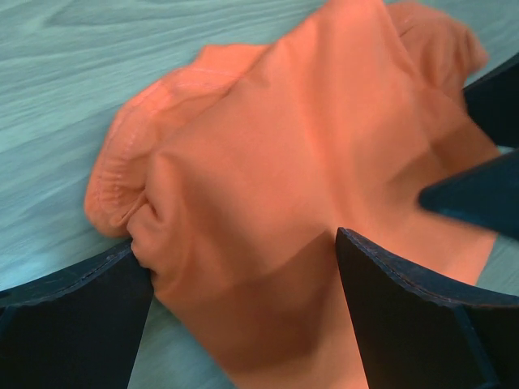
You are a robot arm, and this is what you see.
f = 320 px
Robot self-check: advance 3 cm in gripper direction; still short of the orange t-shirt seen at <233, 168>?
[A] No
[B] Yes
A

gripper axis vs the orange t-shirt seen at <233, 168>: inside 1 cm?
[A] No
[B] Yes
A

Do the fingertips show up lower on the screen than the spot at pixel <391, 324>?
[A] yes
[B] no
B

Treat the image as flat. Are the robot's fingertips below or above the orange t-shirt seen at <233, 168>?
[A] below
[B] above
A

